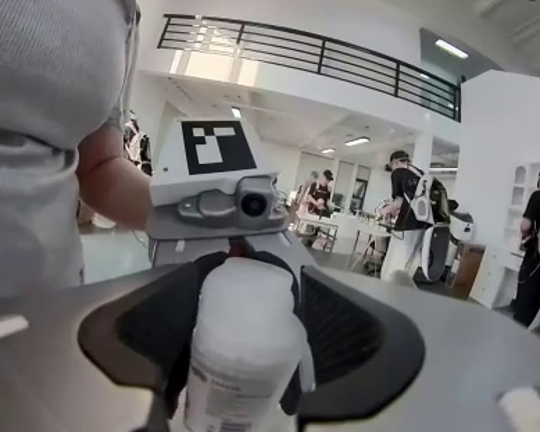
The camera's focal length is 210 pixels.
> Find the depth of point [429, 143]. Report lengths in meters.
3.1m
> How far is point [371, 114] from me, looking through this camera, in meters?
3.0m
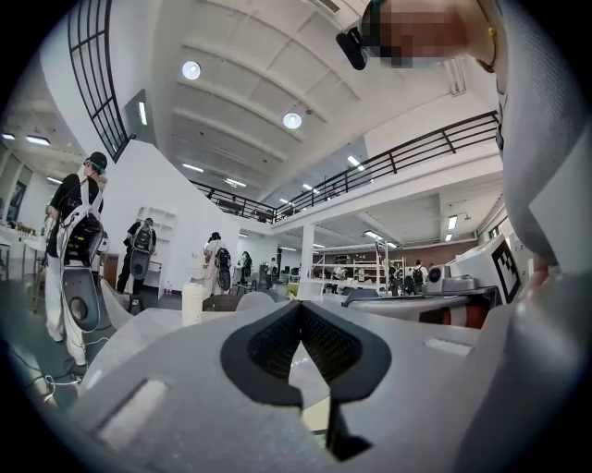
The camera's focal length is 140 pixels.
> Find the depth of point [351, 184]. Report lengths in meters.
3.7m
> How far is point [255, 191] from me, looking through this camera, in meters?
8.5m
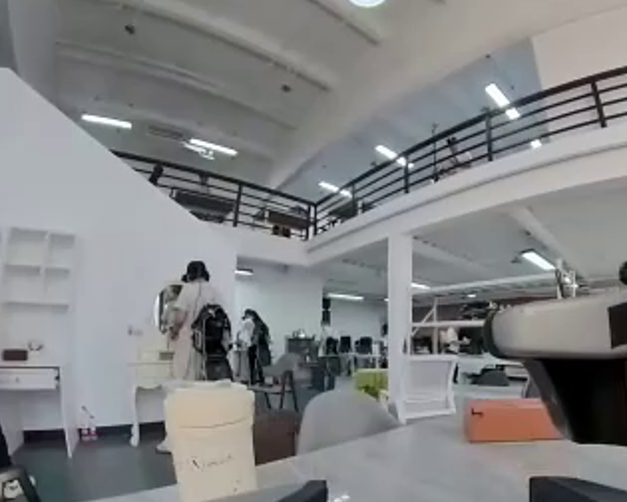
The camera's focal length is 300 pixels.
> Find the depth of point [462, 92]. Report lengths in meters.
5.6m
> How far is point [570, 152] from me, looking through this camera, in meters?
2.1m
